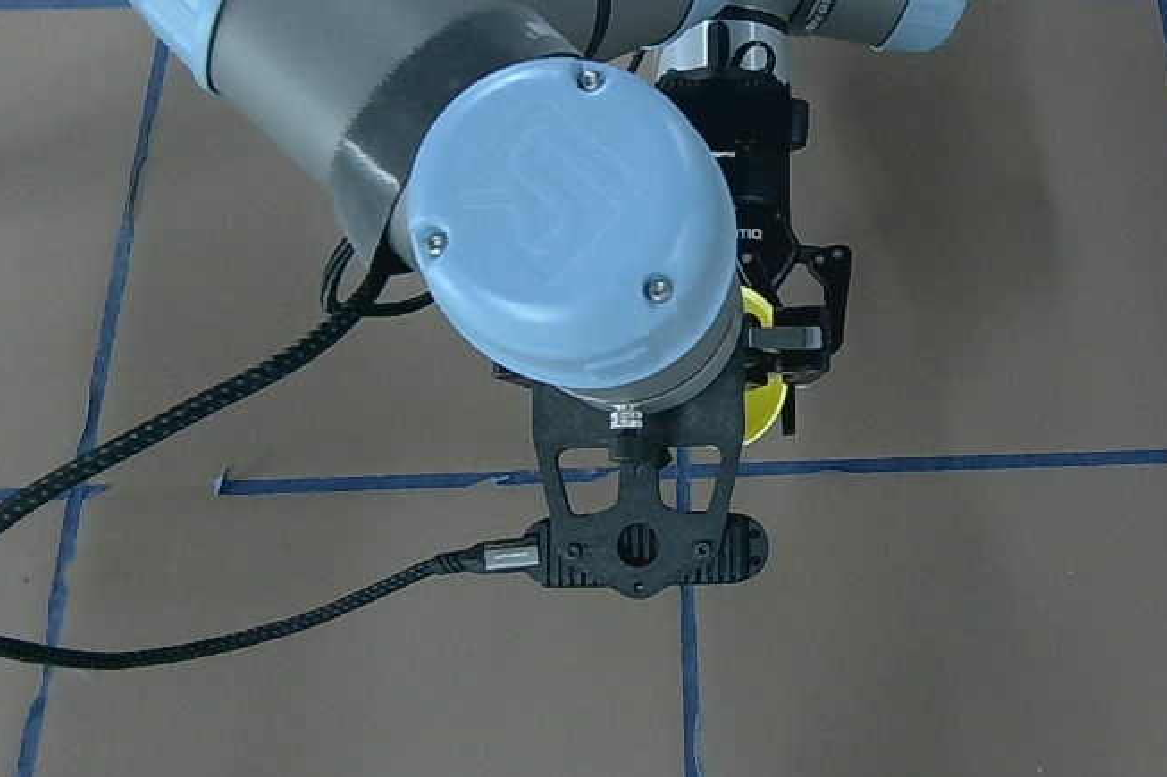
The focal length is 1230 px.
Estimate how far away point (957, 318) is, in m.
0.890
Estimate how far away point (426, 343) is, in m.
0.862
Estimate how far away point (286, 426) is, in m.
0.837
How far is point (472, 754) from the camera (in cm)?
75.6
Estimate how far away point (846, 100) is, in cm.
96.5
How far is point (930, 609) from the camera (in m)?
0.807
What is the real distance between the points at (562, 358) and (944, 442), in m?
0.582
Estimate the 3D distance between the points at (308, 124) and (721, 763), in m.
0.547
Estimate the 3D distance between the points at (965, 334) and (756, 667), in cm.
27.8
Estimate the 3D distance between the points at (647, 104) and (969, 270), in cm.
64.3
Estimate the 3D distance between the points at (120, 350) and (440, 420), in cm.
22.7
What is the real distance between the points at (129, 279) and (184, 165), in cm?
9.7
